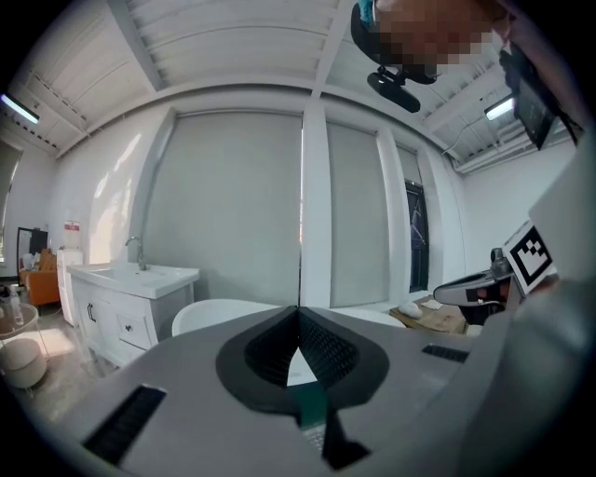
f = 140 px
Check: the tub @ 213,317 nearer than 0.3 m to camera? Return a boolean.
False

From pixel 350,135, how far is the tub @ 213,317?
2.26 m.

Work out how far pixel 357,296 is from the camera's viewpoint.
1.32 m.

What's the z-distance of pixel 171,212 from the camera?
1.05 m.

Say how far pixel 258,120 is from pixel 357,296.
2.18 m.

